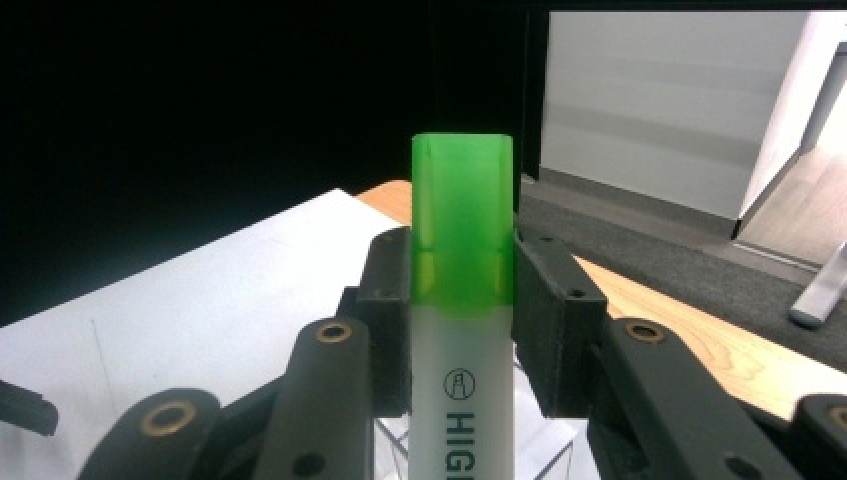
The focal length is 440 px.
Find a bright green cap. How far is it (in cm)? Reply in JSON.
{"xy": [462, 217], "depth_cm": 9.3}
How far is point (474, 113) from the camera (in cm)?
131.4
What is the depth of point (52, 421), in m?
0.265
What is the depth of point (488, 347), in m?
0.092
